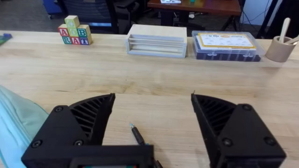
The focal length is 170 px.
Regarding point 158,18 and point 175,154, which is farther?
point 158,18

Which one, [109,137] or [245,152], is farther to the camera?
[109,137]

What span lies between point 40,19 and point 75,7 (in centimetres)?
238.9

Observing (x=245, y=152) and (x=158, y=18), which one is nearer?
(x=245, y=152)

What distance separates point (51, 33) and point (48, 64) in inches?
8.58

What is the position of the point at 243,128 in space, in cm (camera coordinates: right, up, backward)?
(6.2, -3.2, -11.6)

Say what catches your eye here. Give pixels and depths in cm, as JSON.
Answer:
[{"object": "dark pen", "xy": [137, 136], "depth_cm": 31.3}]

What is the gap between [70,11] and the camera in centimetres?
143.2

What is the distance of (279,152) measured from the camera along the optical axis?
0.098m

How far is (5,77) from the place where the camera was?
0.452 metres

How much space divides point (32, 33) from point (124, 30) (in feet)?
3.871

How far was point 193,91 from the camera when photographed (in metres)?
0.418

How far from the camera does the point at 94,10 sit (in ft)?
4.516

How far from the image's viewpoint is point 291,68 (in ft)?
1.626

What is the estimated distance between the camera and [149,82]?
442 millimetres

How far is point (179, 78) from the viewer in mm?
458

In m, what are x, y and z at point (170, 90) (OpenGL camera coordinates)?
(0.046, -0.022, -0.420)

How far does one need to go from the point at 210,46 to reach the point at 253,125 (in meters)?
0.431
